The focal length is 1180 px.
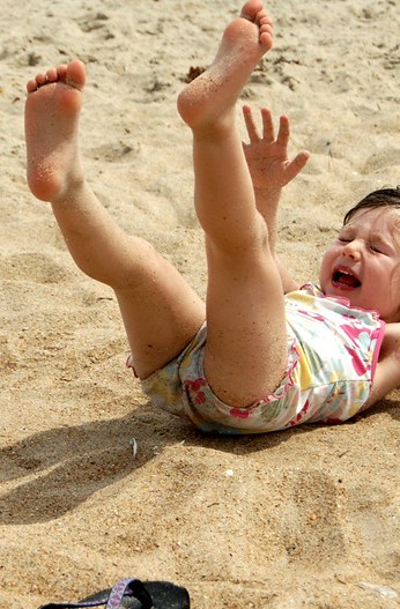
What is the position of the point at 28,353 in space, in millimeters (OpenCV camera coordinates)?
(-518, 147, 3622)

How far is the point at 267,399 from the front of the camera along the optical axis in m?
2.97

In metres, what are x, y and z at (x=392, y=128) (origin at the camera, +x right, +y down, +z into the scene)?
(0.87, -0.79, 5.30)

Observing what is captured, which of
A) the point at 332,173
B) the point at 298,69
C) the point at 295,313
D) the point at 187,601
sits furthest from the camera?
the point at 298,69

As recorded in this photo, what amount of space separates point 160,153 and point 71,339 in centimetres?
157

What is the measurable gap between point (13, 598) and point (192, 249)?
2.14m

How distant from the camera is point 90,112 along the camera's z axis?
550 centimetres

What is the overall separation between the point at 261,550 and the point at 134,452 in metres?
0.57

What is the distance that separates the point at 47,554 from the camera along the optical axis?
2488 millimetres

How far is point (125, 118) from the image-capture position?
542 cm

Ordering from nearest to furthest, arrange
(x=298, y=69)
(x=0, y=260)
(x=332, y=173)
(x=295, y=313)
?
(x=295, y=313), (x=0, y=260), (x=332, y=173), (x=298, y=69)

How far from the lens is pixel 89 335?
3717 mm

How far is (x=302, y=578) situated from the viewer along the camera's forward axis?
2.45m

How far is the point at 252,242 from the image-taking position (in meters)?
2.74

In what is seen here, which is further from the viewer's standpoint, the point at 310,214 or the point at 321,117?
the point at 321,117

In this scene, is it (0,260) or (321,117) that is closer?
(0,260)

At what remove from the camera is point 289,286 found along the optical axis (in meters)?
3.68

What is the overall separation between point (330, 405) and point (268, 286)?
50 cm

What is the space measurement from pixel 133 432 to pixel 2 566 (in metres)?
0.78

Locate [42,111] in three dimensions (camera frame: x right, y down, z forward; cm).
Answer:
(-38, -46, 285)

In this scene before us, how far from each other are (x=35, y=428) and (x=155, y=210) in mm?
1557

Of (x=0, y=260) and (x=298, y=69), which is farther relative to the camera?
(x=298, y=69)

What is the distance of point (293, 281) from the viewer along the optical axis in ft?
12.7
